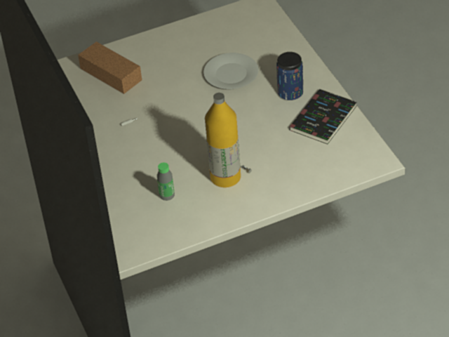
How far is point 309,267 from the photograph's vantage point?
4.800 m

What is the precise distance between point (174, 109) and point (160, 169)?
1.269 ft

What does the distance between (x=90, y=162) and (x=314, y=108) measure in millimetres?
933

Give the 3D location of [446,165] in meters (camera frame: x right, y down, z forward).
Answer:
(0.841, -0.012, 5.114)

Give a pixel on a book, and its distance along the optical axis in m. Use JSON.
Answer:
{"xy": [323, 116], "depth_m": 3.990}

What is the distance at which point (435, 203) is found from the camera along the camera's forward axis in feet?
16.343

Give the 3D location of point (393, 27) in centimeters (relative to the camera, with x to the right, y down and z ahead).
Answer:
(71.2, -59.3, 569.7)

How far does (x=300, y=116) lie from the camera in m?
3.996

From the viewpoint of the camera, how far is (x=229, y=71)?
4.174 metres

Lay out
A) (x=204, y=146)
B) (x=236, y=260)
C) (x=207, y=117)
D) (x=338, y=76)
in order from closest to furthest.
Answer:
(x=207, y=117)
(x=204, y=146)
(x=236, y=260)
(x=338, y=76)

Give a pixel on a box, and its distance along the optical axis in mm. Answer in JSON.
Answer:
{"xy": [110, 67], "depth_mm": 4135}

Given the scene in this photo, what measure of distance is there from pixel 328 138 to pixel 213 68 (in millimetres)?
478

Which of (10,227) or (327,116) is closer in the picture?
(327,116)

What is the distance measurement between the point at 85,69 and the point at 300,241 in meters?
1.136

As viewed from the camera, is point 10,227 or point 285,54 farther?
point 10,227

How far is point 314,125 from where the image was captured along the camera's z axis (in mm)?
3965

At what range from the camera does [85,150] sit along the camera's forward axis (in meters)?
3.327

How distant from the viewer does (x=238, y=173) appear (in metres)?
3.821

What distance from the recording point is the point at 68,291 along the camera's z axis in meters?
4.733
